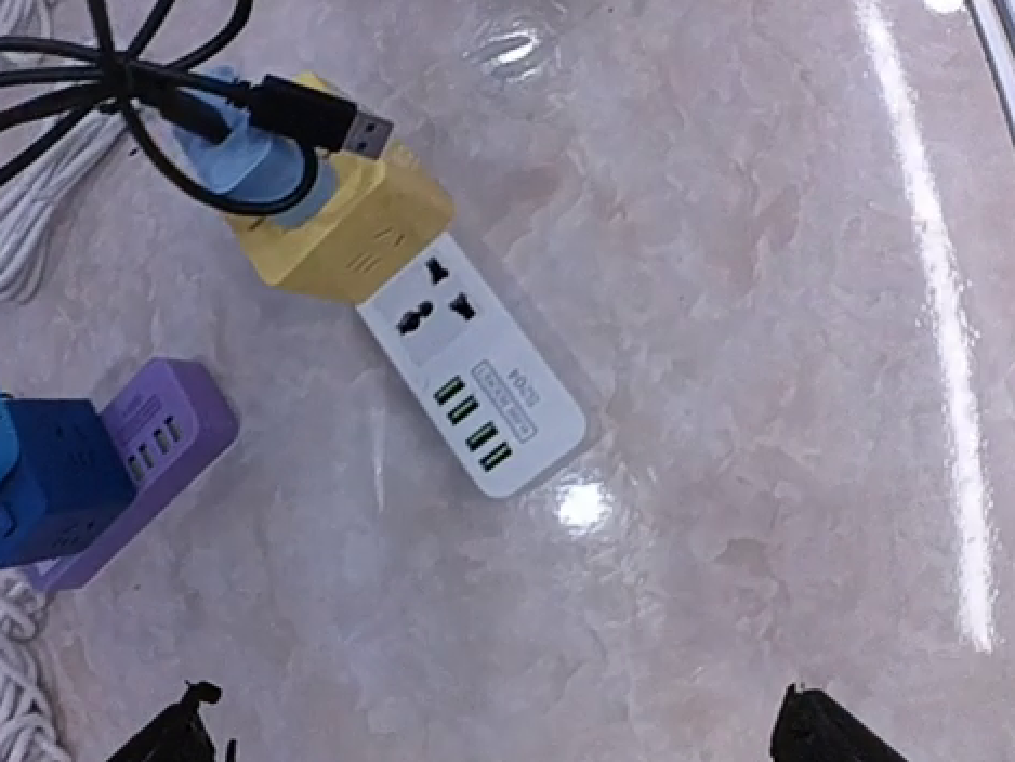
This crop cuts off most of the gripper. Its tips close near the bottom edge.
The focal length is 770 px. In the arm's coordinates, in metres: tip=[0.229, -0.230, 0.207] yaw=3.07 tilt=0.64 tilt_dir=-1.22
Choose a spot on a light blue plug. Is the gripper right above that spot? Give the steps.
Light blue plug: pixel (254, 167)
Where the gripper would land: (647, 552)
Gap right in the picture ≈ -0.093 m
Gap up in the picture ≈ 0.123 m
Picture right, in the arm's axes = (cos(yaw), sin(yaw)) = (cos(3.07), sin(3.07)) = (-0.997, 0.072)
Picture up, in the arm's axes = (-sin(yaw), cos(yaw)) = (-0.072, -0.997)
Move = gap right * picture right + gap up * picture up = -0.093 * (-0.997, 0.072) + 0.123 * (-0.072, -0.997) = (0.084, -0.129) m
New position = tip + move = (0.229, -0.230) + (0.084, -0.129) = (0.313, -0.359) m
Distance to move = sqrt(0.084^2 + (-0.129)^2) = 0.154 m
Lined up (within 0.02 m)? 0.154 >= 0.02, so no
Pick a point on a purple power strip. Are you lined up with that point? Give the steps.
Purple power strip: pixel (172, 423)
Where the gripper would land: (647, 552)
Gap right in the picture ≈ -0.211 m
Gap up in the picture ≈ 0.056 m
Picture right, in the arm's axes = (cos(yaw), sin(yaw)) = (cos(3.07), sin(3.07)) = (-0.997, 0.072)
Picture up, in the arm's axes = (-sin(yaw), cos(yaw)) = (-0.072, -0.997)
Move = gap right * picture right + gap up * picture up = -0.211 * (-0.997, 0.072) + 0.056 * (-0.072, -0.997) = (0.206, -0.071) m
New position = tip + move = (0.229, -0.230) + (0.206, -0.071) = (0.435, -0.301) m
Distance to move = sqrt(0.206^2 + (-0.071)^2) = 0.218 m
Lined up (within 0.02 m)? 0.218 >= 0.02, so no
